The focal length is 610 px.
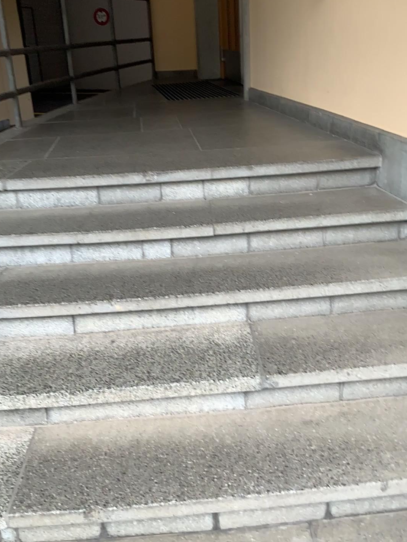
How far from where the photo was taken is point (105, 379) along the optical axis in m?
1.89

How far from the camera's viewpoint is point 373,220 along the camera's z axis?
7.67 ft

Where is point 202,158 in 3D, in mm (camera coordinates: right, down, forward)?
(-4, -511, 2714)

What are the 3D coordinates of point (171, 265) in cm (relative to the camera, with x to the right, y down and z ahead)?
(-12, -2, 230)

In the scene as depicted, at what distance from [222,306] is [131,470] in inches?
26.8

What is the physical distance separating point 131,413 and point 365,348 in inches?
30.7

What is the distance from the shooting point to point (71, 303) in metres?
2.11

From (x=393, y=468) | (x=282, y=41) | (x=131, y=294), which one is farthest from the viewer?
(x=282, y=41)

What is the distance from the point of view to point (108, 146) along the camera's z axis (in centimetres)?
303

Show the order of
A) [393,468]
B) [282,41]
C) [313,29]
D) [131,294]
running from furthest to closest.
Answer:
[282,41] → [313,29] → [131,294] → [393,468]

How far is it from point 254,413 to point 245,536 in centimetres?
36

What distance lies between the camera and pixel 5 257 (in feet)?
7.88

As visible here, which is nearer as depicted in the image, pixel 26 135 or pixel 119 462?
pixel 119 462

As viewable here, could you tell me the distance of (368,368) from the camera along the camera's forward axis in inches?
73.3

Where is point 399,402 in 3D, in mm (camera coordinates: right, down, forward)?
(608, 409, 1885)

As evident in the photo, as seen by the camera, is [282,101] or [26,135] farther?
[282,101]

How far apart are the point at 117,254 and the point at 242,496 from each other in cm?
111

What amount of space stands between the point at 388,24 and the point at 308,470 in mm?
1834

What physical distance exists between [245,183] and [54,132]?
148cm

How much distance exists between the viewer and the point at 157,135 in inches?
126

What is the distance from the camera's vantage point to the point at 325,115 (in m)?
3.37

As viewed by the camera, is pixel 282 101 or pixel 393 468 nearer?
pixel 393 468

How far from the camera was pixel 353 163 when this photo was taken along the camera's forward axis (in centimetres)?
265
